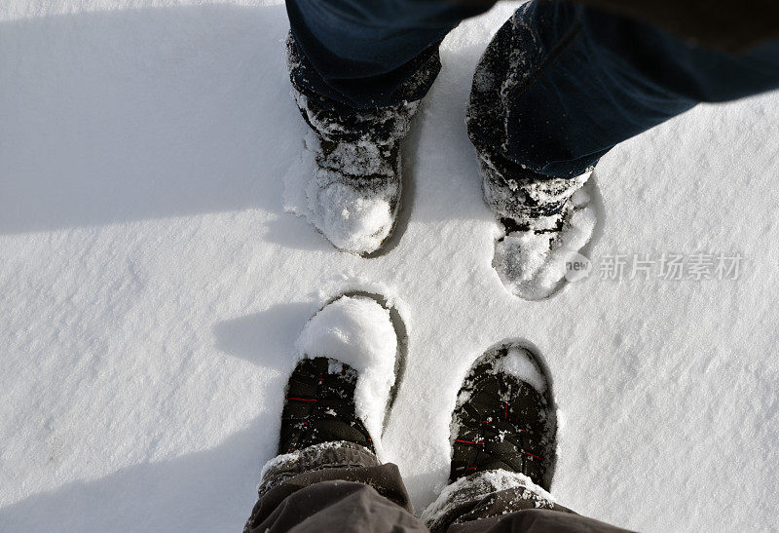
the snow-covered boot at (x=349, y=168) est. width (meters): 0.130
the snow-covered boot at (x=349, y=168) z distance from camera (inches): 27.0
